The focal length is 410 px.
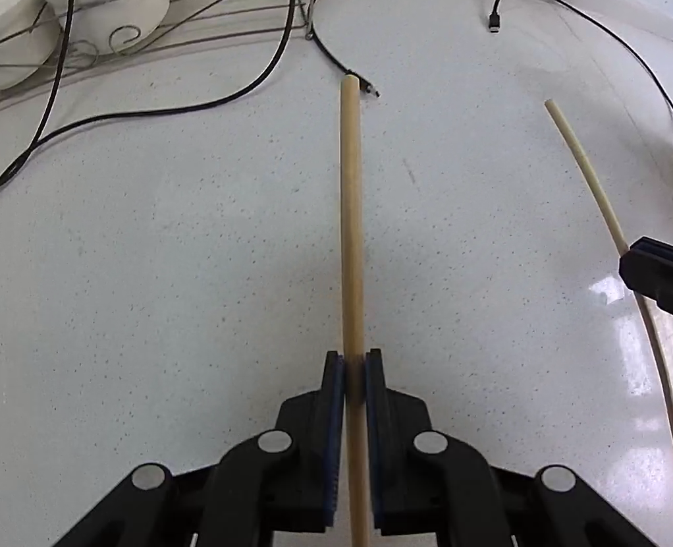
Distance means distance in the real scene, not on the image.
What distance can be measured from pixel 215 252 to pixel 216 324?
0.039m

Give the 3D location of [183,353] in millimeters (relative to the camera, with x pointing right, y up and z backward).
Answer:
(-78, -41, -193)

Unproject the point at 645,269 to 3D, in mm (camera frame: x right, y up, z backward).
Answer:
(118, 1, -122)

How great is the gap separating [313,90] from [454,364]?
19.6 cm

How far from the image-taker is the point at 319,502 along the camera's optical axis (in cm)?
6.6

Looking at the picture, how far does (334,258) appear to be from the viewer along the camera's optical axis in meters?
0.217

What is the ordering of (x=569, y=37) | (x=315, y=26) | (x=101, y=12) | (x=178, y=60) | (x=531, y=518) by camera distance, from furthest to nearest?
(x=569, y=37)
(x=315, y=26)
(x=178, y=60)
(x=101, y=12)
(x=531, y=518)

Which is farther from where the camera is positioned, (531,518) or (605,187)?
(605,187)

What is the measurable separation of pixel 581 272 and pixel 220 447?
0.780ft

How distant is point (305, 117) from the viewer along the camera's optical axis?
247 millimetres

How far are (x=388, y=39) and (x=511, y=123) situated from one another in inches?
4.61

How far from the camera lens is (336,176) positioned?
0.769ft

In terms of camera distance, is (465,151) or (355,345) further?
(465,151)

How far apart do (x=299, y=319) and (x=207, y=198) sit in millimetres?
88

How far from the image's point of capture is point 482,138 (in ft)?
0.841

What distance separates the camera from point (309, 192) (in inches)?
9.02

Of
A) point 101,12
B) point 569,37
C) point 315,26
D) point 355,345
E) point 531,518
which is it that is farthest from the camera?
point 569,37

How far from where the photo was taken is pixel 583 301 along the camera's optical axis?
22.3 cm

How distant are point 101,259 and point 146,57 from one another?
0.547ft

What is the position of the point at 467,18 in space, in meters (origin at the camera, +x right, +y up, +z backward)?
(0.119, 0.237, -0.308)

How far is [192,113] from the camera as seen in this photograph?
0.792 feet

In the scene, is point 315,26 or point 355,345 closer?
point 355,345

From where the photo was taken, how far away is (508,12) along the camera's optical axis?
1.057 ft
